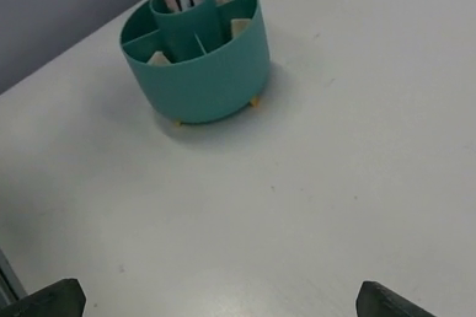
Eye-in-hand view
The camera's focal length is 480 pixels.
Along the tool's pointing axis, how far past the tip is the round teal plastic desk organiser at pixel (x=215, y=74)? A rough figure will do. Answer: about 33 cm
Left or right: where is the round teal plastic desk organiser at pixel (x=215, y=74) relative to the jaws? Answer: left
